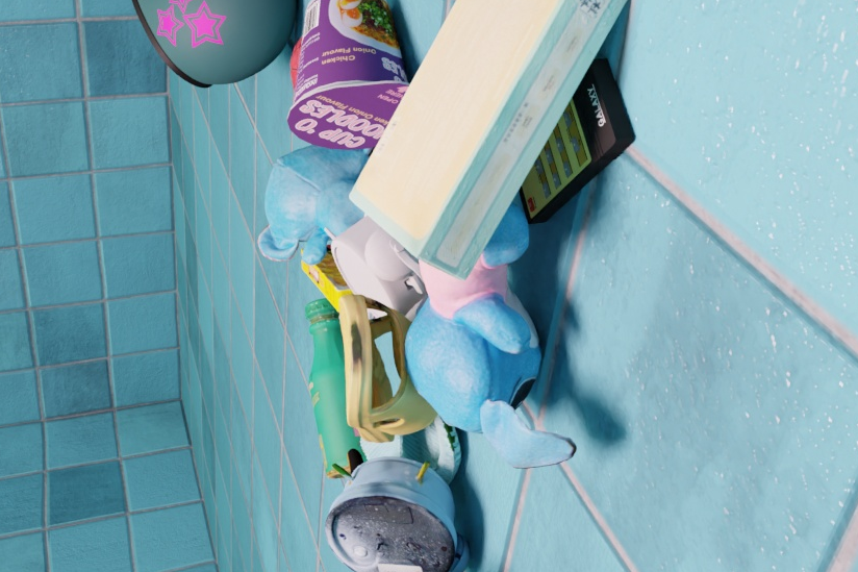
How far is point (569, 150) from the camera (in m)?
0.613
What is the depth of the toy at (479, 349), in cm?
66.5
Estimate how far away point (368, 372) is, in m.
0.757
